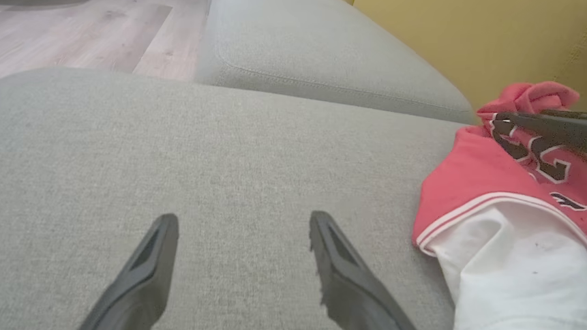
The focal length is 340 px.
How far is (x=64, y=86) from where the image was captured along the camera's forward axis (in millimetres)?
318

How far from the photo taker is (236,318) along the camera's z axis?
0.168 metres

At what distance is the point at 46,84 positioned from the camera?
0.313 metres

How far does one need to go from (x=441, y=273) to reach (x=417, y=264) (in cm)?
1.6

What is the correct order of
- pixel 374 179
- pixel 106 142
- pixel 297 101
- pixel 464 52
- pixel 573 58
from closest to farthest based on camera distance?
pixel 106 142 < pixel 374 179 < pixel 297 101 < pixel 573 58 < pixel 464 52

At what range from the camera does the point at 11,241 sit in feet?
0.533

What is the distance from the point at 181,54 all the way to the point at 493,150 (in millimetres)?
1345

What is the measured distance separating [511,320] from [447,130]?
0.293 meters

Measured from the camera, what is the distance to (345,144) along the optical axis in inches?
13.21

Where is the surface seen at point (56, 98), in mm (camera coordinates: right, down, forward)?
(-229, -66, 293)

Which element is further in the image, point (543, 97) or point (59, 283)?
point (543, 97)

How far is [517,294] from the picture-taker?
18.5 centimetres

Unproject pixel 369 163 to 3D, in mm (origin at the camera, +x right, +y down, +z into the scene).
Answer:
(68, -1, 316)

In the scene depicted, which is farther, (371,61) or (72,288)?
(371,61)

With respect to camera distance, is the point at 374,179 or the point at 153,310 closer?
the point at 153,310

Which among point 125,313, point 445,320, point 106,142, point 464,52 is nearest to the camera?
point 125,313

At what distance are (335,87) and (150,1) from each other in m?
1.785

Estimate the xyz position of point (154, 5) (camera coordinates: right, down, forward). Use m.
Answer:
(-0.811, -0.944, 1.859)

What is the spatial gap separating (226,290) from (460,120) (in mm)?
643

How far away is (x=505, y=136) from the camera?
0.311 metres

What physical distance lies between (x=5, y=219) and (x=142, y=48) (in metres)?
1.338

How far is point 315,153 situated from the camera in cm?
30.8

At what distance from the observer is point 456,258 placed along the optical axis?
21.1 cm
